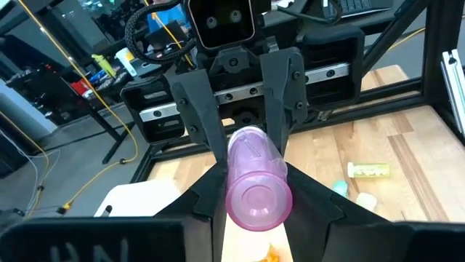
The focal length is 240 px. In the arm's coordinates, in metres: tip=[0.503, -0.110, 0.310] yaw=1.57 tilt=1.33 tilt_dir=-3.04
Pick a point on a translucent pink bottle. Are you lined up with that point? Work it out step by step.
Translucent pink bottle: pixel (259, 196)
Spot straight below the gripper: (256, 174)
Offset right in the image ≈ 0.004 m
Offset up in the image ≈ -0.024 m
Image right, in the arm's axes = (cos(yaw), sin(yaw)) = (cos(1.57), sin(1.57)) = (0.001, 1.000)
Image up, in the arm's axes = (-sin(yaw), cos(yaw)) = (-1.000, 0.001)
Move = offset right × image right + offset up × image up = 0.004 × (0.001, 1.000) + (-0.024) × (-1.000, 0.001) = (0.024, 0.004) m
New position = tip + move = (0.503, -0.110) + (0.024, 0.004) = (0.527, -0.106) m
Distance to move = √(0.024² + 0.004²) = 0.024 m
Lined up (within 0.02 m)? 0.024 ≥ 0.02, so no
